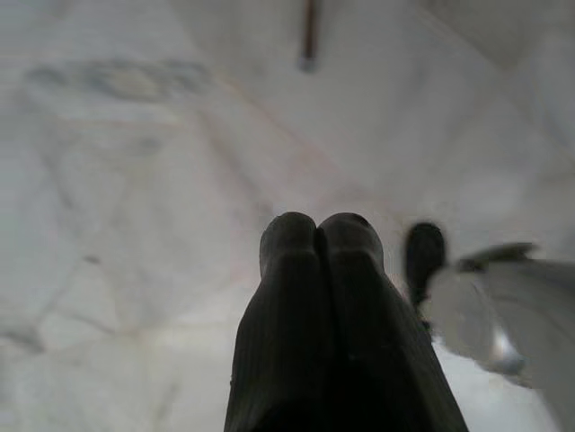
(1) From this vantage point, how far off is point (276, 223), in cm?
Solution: 9.8
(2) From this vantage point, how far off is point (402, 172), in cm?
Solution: 60.3
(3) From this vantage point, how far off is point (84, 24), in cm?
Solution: 80.1
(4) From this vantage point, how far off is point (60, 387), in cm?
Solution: 75.8
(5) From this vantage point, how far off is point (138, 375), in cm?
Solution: 70.5
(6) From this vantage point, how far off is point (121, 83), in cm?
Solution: 74.2
